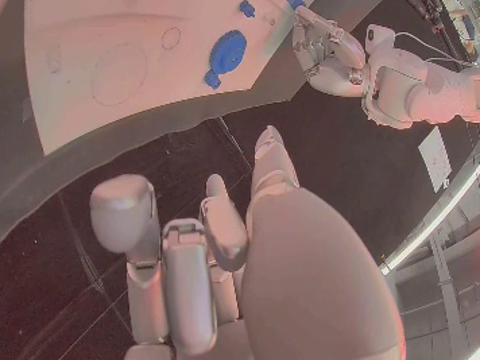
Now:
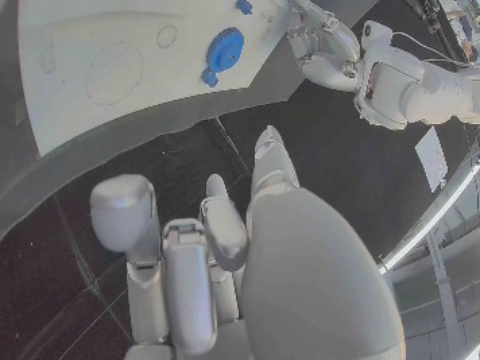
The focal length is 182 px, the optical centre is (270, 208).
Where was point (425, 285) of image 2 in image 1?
[428, 285]
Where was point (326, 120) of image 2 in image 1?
[329, 120]
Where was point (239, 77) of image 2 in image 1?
[241, 79]
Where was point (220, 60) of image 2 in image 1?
[223, 61]
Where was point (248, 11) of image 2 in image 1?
[251, 14]
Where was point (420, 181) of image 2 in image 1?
[423, 181]
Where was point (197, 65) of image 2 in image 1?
[200, 67]
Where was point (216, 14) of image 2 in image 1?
[219, 17]
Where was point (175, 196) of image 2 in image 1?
[179, 194]
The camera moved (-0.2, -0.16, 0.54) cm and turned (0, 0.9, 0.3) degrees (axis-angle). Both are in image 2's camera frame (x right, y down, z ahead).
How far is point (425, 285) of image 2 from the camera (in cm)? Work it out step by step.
In image 1: (428, 285)
Lens distortion: too large to triangulate
Depth ≈ 223.1 cm
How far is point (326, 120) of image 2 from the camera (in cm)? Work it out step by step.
In image 1: (329, 120)
Lens distortion: too large to triangulate
Depth ≈ 97.1 cm
